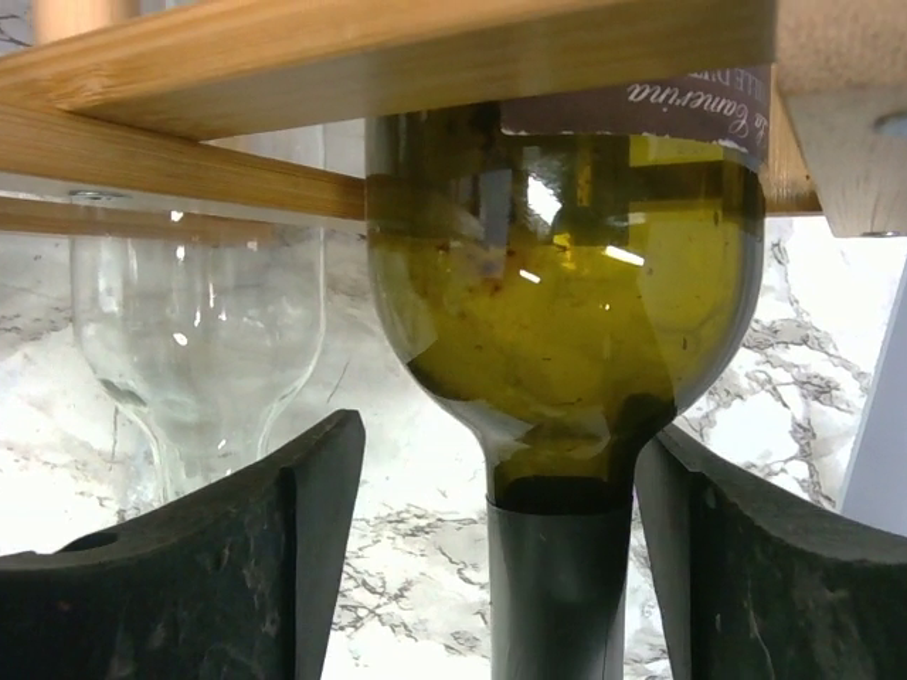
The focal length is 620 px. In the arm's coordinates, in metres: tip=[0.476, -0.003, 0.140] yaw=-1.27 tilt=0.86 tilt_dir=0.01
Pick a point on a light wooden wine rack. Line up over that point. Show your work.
Light wooden wine rack: pixel (72, 116)
Spot straight below the gripper: (499, 421)
Gap right in the picture ~ -0.070 m
Gap up in the picture ~ 0.052 m
Picture right, in the arm's axes = (cos(yaw), sin(yaw)) = (cos(-1.27), sin(-1.27)) = (0.296, -0.955)
Picture up, in the arm's axes = (-sin(yaw), cos(yaw)) = (0.955, 0.296)
Move = gap right * picture right + gap up * picture up = -0.070 * (0.296, -0.955) + 0.052 * (0.955, 0.296) = (0.029, 0.082) m
Target = tip + move = (0.476, -0.003) + (0.029, 0.082) = (0.505, 0.079) m
Length of the move = sqrt(0.029**2 + 0.082**2) = 0.087 m
Lined up before moving (within 0.02 m)? 0.087 >= 0.02, so no
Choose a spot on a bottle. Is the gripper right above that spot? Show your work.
Bottle: pixel (564, 206)
Spot straight below the gripper: (499, 421)
Gap right in the picture ~ -0.008 m (as if seen from straight overhead; perspective puts the point's pixel right of the landing spot)
Gap up in the picture ~ 0.041 m
Picture right, in the arm's axes = (cos(yaw), sin(yaw)) = (cos(-1.27), sin(-1.27)) = (0.296, -0.955)
Picture up, in the arm's axes = (-sin(yaw), cos(yaw)) = (0.955, 0.296)
Move = gap right * picture right + gap up * picture up = -0.008 * (0.296, -0.955) + 0.041 * (0.955, 0.296) = (0.037, 0.020) m
Target = tip + move = (0.476, -0.003) + (0.037, 0.020) = (0.513, 0.017) m
Length of the move = sqrt(0.037**2 + 0.020**2) = 0.042 m
Lined up (within 0.02 m)? 0.042 >= 0.02, so no
